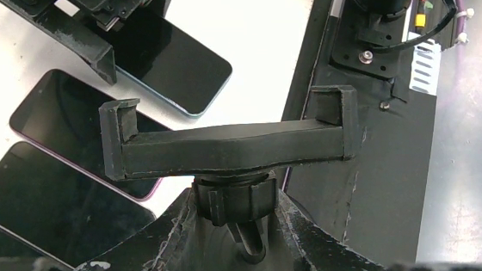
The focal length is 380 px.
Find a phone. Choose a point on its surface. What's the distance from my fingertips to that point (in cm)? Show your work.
Where the fingertips would meet: at (238, 197), depth ≈ 14.9 cm
Phone: at (37, 198), depth ≈ 31.7 cm
Forward = object depth - fingertip depth = 31.7 - 14.9 = 16.8 cm
Right of the fingertips ≈ -17.4 cm
Down from the fingertips ≈ 2.2 cm
Straight-line distance = sqrt(forward^2 + right^2 + down^2) = sqrt(16.8^2 + (-17.4)^2 + 2.2^2) = 24.3 cm
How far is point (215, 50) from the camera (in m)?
0.379
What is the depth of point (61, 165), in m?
0.327
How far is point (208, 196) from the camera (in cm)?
12.2
